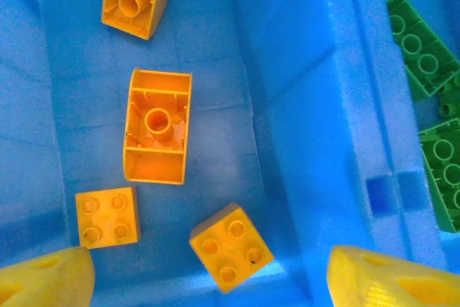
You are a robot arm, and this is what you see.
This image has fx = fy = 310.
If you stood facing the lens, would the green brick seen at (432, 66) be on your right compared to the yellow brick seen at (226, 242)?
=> no
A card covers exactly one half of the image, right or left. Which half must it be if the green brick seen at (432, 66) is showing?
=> left
